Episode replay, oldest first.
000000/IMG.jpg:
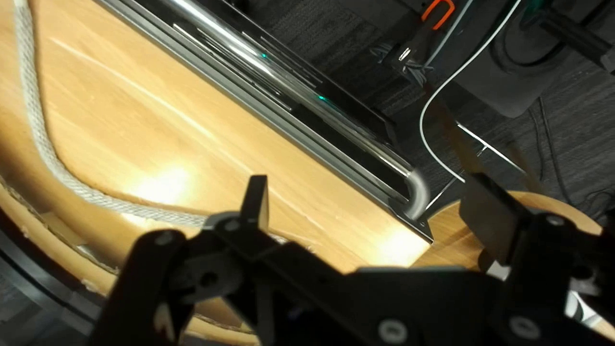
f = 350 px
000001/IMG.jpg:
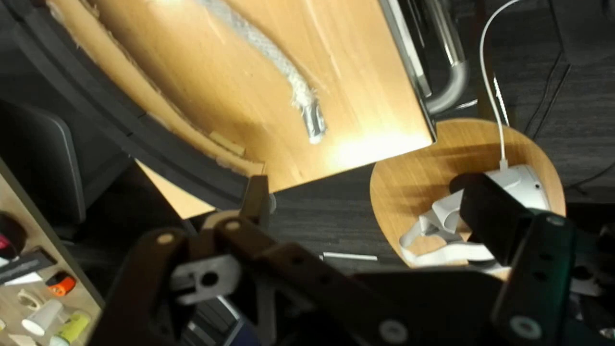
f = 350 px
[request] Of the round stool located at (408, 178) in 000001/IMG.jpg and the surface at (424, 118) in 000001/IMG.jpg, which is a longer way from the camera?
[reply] the round stool located at (408, 178) in 000001/IMG.jpg
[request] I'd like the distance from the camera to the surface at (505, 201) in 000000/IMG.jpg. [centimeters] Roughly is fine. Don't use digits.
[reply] thirteen centimetres
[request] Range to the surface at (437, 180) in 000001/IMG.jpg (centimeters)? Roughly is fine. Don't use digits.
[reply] fifty-nine centimetres
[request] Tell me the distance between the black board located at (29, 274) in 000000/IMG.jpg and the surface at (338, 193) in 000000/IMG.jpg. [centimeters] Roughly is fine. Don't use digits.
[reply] forty-five centimetres
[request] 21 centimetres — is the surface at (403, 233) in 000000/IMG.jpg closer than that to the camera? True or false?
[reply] false
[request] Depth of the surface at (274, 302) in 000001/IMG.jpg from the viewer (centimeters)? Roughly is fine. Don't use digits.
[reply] ten centimetres
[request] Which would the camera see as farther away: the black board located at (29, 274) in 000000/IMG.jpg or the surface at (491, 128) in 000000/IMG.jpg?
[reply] the surface at (491, 128) in 000000/IMG.jpg
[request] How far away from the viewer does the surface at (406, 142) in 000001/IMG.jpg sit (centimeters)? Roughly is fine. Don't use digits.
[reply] forty-five centimetres
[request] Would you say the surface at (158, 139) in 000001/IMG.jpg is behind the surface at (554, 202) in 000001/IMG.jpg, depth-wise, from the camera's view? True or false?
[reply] false
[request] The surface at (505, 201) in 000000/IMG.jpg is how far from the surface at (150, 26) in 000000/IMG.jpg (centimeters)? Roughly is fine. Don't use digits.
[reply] forty-six centimetres
